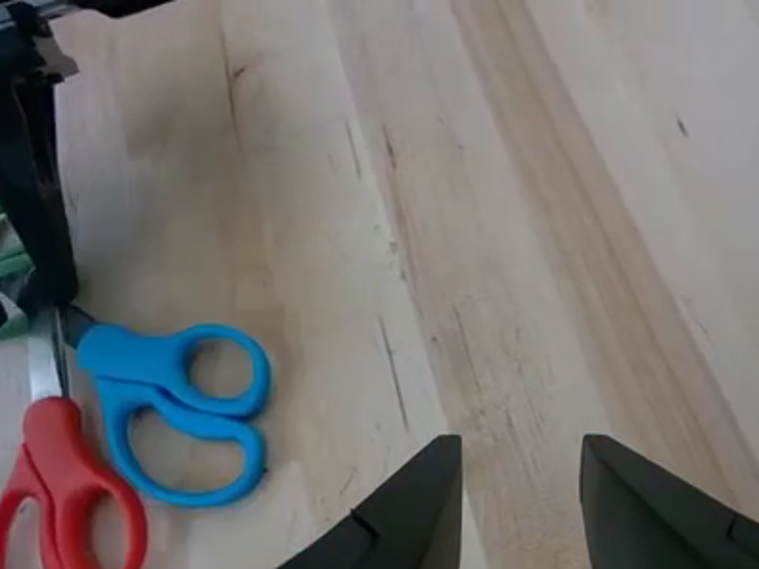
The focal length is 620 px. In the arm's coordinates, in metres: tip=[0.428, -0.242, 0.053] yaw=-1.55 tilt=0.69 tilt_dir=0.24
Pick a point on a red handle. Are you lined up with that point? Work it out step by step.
Red handle: pixel (64, 479)
Spot straight below the gripper: (547, 492)
Error right in the picture ~ -0.147 m
Error up in the picture ~ 0.005 m
Picture right, in the arm's axes = (cos(yaw), sin(yaw)) = (cos(-1.55), sin(-1.55)) = (0.021, -1.000)
Picture up, in the arm's axes = (-sin(yaw), cos(yaw)) = (1.000, 0.021)
Move = error right * picture right + error up * picture up = -0.147 * (0.021, -1.000) + 0.005 * (1.000, 0.021) = (0.002, 0.147) m
Target = tip + move = (0.428, -0.242) + (0.002, 0.147) = (0.430, -0.095) m
Length of the move = sqrt(0.002**2 + 0.147**2) = 0.147 m
Lined up (within 0.02 m)? 0.147 >= 0.02, so no
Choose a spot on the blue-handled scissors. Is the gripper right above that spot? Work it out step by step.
Blue-handled scissors: pixel (137, 364)
Spot straight below the gripper: (547, 492)
Error right in the picture ~ -0.128 m
Error up in the picture ~ 0.042 m
Picture right, in the arm's axes = (cos(yaw), sin(yaw)) = (cos(-1.55), sin(-1.55)) = (0.021, -1.000)
Picture up, in the arm's axes = (-sin(yaw), cos(yaw)) = (1.000, 0.021)
Move = error right * picture right + error up * picture up = -0.128 * (0.021, -1.000) + 0.042 * (1.000, 0.021) = (0.039, 0.129) m
Target = tip + move = (0.428, -0.242) + (0.039, 0.129) = (0.467, -0.113) m
Length of the move = sqrt(0.039**2 + 0.129**2) = 0.135 m
Lined up (within 0.02 m)? 0.135 >= 0.02, so no
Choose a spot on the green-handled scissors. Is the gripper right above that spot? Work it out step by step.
Green-handled scissors: pixel (4, 261)
Spot straight below the gripper: (547, 492)
Error right in the picture ~ -0.197 m
Error up in the picture ~ 0.087 m
Picture right, in the arm's axes = (cos(yaw), sin(yaw)) = (cos(-1.55), sin(-1.55)) = (0.021, -1.000)
Picture up, in the arm's axes = (-sin(yaw), cos(yaw)) = (1.000, 0.021)
Move = error right * picture right + error up * picture up = -0.197 * (0.021, -1.000) + 0.087 * (1.000, 0.021) = (0.083, 0.199) m
Target = tip + move = (0.428, -0.242) + (0.083, 0.199) = (0.511, -0.043) m
Length of the move = sqrt(0.083**2 + 0.199**2) = 0.216 m
Lined up (within 0.02 m)? 0.216 >= 0.02, so no
